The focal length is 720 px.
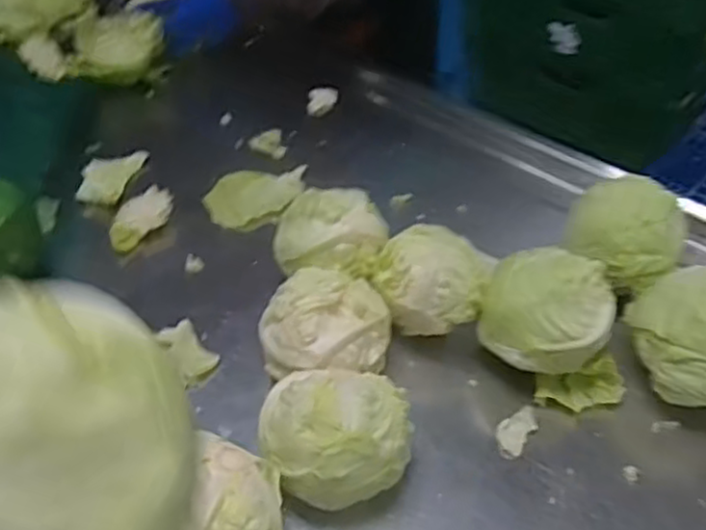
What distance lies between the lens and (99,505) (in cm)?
20.1

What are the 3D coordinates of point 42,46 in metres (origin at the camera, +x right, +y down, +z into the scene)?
(-0.467, -0.329, 1.079)

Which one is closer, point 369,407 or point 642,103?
point 369,407

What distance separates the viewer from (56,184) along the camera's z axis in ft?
2.90

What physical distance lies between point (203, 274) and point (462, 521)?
0.38 meters

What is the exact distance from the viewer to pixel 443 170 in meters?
0.93

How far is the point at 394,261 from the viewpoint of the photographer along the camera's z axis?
685mm

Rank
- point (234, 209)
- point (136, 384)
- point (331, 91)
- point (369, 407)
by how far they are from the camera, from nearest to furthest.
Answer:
point (136, 384)
point (369, 407)
point (234, 209)
point (331, 91)

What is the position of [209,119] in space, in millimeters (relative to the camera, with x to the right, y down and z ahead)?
(-198, -200, 992)

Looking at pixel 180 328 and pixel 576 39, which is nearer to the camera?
pixel 180 328

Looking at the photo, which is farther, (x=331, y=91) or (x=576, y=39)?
(x=576, y=39)

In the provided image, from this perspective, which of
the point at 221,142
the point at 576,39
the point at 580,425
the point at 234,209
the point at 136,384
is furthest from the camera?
the point at 576,39

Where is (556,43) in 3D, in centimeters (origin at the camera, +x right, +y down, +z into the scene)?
(57.6, -62.7, 204.2)

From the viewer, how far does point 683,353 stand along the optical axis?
63.5cm

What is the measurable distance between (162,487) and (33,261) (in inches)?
23.89

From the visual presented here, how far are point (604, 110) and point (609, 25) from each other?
0.24 m

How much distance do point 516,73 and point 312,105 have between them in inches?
53.74

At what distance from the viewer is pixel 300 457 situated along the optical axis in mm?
540

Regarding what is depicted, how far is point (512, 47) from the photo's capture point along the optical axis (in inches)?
86.46

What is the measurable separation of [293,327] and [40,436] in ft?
1.42

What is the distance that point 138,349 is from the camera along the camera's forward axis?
222 mm

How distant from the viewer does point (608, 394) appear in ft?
2.25

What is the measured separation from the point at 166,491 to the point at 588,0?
2105 mm
